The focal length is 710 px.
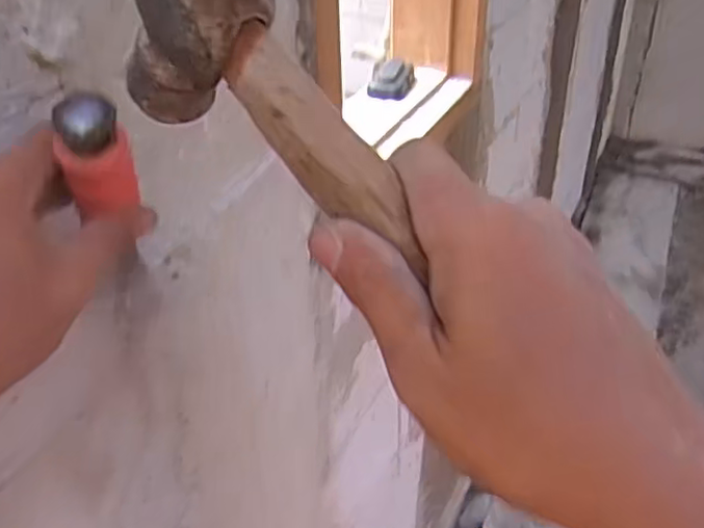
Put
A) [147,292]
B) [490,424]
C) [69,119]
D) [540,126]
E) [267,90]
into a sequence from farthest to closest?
[540,126] → [147,292] → [69,119] → [267,90] → [490,424]

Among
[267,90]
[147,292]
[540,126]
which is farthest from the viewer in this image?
[540,126]

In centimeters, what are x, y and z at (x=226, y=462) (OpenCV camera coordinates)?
(-11.4, 18.0, 64.3)

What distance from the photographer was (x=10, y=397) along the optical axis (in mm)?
407

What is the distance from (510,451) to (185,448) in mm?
434

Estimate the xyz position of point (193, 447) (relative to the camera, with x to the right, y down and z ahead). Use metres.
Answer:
(-0.131, 0.152, 0.587)

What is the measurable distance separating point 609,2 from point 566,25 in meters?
0.78

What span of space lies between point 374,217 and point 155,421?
14.44 inches

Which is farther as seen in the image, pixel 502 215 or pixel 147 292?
pixel 147 292

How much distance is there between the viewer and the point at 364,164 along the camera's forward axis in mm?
225

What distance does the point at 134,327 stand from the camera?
0.48m

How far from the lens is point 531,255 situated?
20.0 centimetres

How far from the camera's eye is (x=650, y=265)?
7.689 ft

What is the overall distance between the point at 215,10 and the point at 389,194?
76mm

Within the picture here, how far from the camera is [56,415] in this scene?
0.45m

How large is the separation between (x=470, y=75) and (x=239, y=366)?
1.939 feet

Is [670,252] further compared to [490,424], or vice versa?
[670,252]

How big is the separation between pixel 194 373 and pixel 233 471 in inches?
5.85

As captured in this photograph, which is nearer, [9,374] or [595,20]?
[9,374]

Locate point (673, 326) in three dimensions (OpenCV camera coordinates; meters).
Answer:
(0.992, 0.194, 2.190)

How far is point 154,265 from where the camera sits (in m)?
0.49

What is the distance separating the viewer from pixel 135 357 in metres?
0.49

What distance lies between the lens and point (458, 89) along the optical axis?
0.98m
